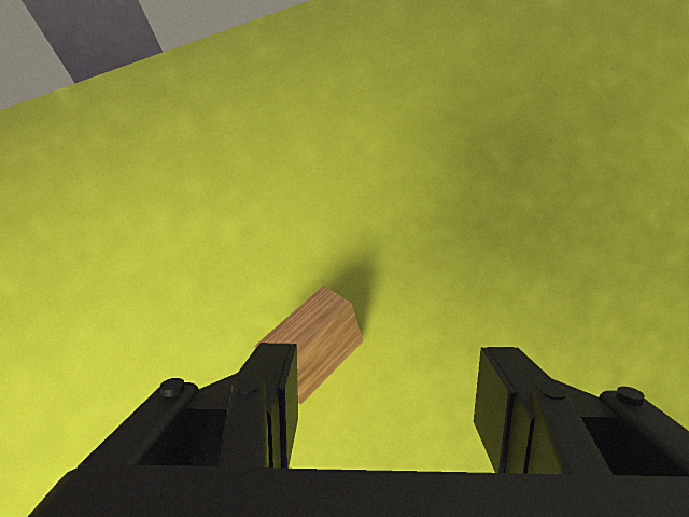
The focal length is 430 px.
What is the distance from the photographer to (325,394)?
24.0cm

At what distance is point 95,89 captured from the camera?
0.755m

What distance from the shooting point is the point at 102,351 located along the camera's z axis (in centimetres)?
29.9

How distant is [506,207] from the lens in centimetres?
31.8

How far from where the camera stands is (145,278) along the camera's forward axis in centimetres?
34.7

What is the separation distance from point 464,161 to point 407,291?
0.152m

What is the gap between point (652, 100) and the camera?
0.377 metres

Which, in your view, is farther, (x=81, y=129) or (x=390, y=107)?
(x=81, y=129)

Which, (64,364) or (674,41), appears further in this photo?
(674,41)

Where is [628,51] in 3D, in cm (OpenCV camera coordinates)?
(29.7, -21.7, 45.1)

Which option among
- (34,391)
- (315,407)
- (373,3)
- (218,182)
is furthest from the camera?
(373,3)

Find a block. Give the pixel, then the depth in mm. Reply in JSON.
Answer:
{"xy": [319, 337], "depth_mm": 226}

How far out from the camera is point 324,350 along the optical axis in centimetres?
23.5

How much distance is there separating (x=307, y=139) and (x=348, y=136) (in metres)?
0.046

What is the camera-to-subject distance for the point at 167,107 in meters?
0.619

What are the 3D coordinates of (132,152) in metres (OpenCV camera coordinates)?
(-0.260, -0.130, 0.530)

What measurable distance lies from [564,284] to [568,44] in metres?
0.370

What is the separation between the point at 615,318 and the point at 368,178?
0.220 m
